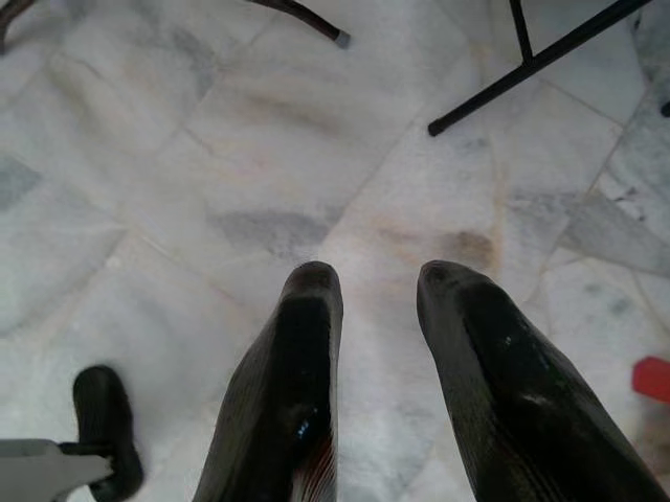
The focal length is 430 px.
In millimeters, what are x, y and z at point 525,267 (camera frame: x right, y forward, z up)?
(317, 708, -34)

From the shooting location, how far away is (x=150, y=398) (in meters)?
0.649

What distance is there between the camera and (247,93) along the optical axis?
0.751 m

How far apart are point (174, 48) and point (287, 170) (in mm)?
317

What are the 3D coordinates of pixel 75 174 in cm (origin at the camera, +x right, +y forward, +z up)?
(-44.0, 71.9, 12.3)

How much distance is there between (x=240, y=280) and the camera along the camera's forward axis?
0.685 m

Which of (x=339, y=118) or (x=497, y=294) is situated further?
(x=339, y=118)

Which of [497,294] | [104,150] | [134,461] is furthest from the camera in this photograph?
[104,150]

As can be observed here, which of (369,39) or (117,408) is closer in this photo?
(117,408)

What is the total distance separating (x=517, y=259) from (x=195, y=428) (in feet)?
1.902

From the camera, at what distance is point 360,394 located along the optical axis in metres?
0.659

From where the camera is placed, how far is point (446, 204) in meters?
0.721

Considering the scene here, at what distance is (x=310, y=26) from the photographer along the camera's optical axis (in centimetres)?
77.9

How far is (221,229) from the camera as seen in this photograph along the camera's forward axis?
0.701 m

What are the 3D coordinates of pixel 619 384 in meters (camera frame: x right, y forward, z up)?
(0.459, 0.683, -0.222)

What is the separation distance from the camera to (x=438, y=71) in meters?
0.768

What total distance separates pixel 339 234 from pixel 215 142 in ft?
0.881

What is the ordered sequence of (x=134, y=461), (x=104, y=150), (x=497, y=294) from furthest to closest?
(x=104, y=150) > (x=134, y=461) > (x=497, y=294)

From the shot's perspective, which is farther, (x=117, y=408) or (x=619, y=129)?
(x=619, y=129)

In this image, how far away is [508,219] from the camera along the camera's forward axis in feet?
2.366

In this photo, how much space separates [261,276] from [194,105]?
330mm

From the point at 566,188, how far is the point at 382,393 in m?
0.472

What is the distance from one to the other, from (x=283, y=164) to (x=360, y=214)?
15.8cm
